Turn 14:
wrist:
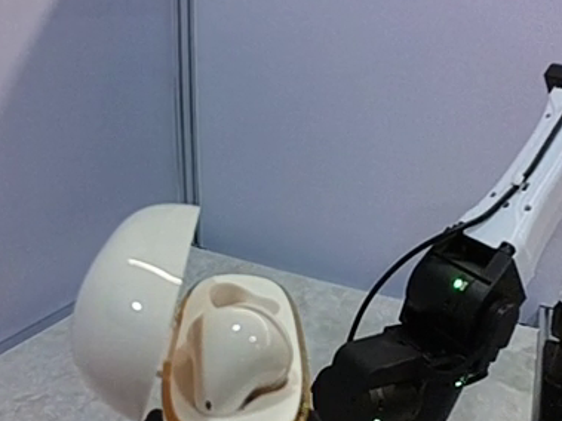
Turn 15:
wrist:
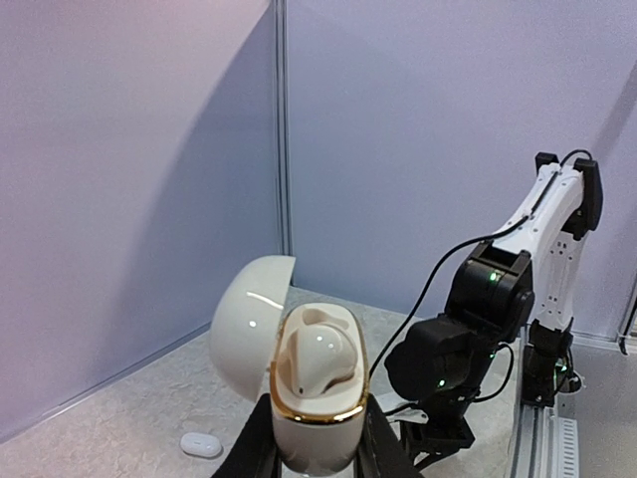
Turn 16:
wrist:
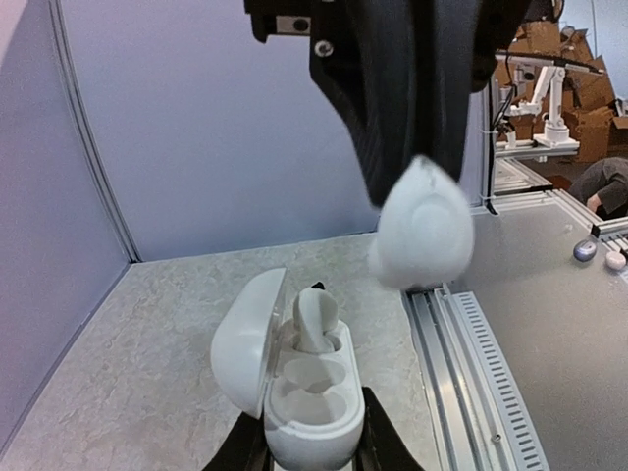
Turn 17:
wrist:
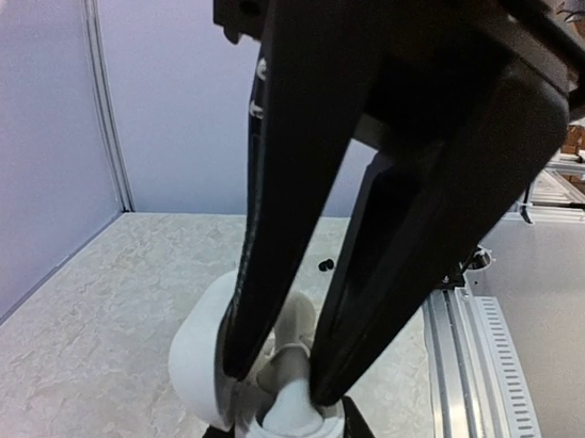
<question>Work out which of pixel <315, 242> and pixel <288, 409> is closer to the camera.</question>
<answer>pixel <288, 409></answer>
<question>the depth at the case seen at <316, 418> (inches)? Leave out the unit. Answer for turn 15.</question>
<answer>2.4</answer>
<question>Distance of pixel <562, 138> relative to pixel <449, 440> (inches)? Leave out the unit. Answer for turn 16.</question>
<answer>48.8</answer>
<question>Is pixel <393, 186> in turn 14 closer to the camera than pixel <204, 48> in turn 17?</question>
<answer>no</answer>
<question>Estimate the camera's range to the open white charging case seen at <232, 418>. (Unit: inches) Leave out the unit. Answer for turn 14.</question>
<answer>2.6</answer>
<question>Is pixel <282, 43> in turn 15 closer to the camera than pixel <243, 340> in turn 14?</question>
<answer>no</answer>
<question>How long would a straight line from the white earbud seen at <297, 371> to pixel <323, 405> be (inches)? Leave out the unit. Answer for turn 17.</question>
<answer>0.4</answer>
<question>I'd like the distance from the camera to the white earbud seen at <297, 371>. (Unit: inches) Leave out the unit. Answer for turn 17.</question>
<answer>3.0</answer>
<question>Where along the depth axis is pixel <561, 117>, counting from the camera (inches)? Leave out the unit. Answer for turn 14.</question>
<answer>15.0</answer>
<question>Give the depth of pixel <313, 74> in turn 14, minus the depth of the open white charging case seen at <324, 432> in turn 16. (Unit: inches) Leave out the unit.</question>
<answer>32.1</answer>
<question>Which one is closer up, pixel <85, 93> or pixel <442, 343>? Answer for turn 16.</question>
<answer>pixel <442, 343></answer>
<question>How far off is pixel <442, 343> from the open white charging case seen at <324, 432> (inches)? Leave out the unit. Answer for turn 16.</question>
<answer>18.2</answer>
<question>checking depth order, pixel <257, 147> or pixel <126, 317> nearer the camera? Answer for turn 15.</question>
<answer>pixel <126, 317></answer>
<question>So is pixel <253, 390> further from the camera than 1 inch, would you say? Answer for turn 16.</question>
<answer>yes</answer>
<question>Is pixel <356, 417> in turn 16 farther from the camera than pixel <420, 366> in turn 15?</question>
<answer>no</answer>
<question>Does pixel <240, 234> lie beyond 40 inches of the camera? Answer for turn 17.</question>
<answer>no</answer>
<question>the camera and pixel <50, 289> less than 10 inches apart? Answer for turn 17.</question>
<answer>no</answer>
